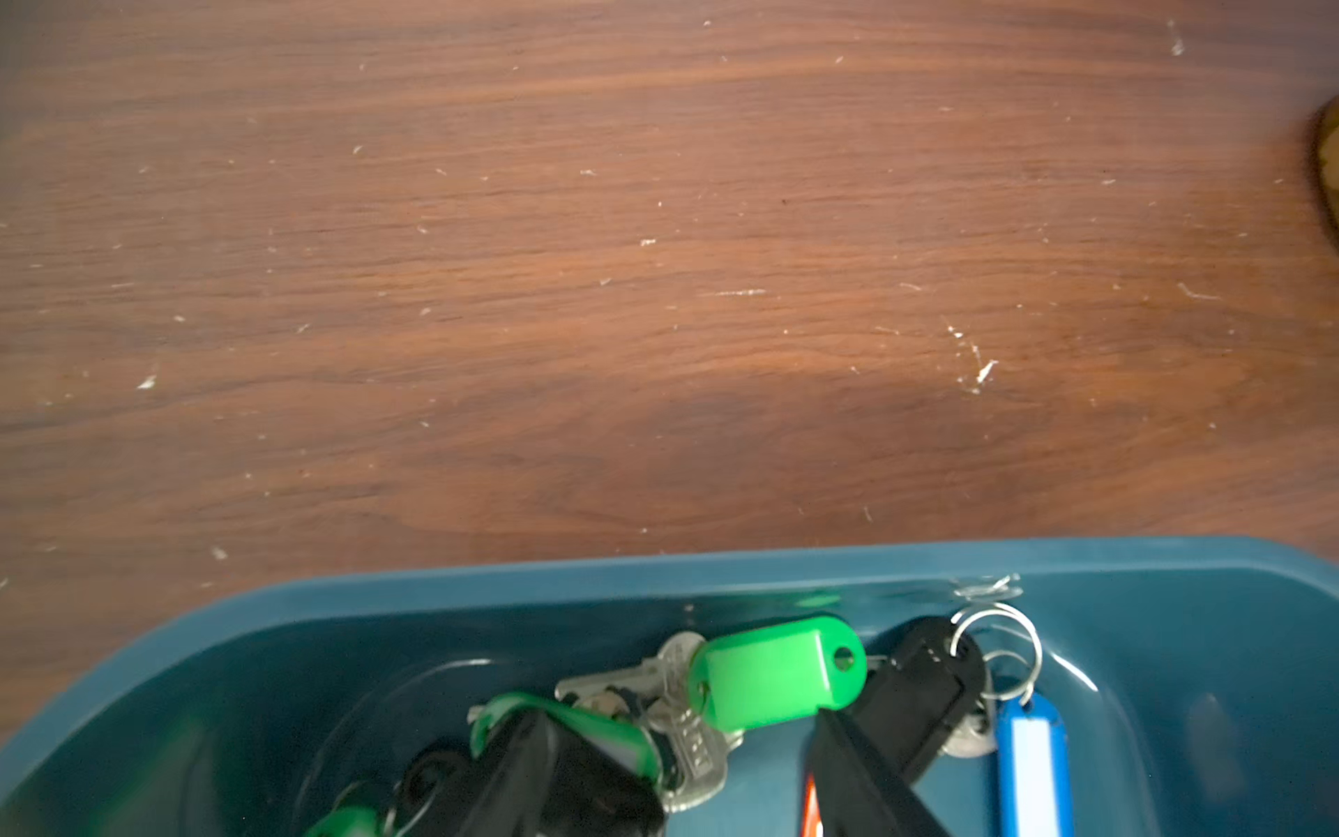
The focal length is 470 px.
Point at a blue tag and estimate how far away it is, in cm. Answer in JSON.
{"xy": [1029, 727], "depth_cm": 12.9}
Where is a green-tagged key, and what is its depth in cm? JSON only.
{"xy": [778, 672], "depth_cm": 12.3}
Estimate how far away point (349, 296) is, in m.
0.146
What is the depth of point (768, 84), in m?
0.184
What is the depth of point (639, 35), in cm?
18.2
